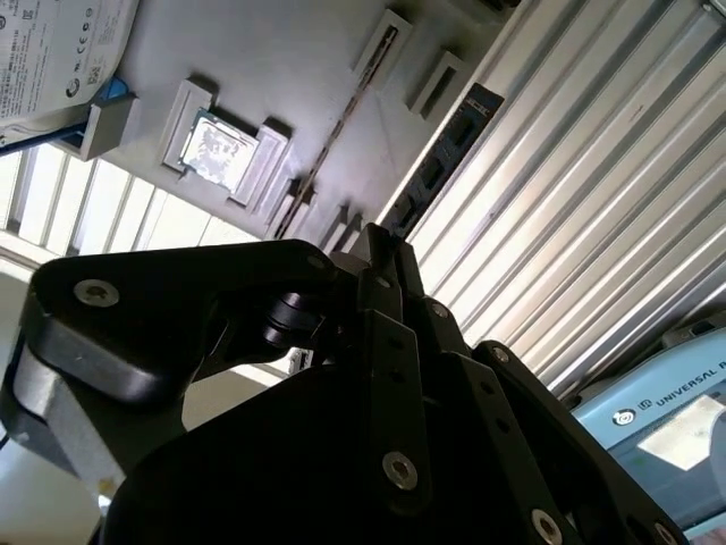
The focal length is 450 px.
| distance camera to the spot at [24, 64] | 17 cm |
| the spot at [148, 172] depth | 28 cm |
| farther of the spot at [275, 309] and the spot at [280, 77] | the spot at [280, 77] |
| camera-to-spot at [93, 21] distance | 20 cm |
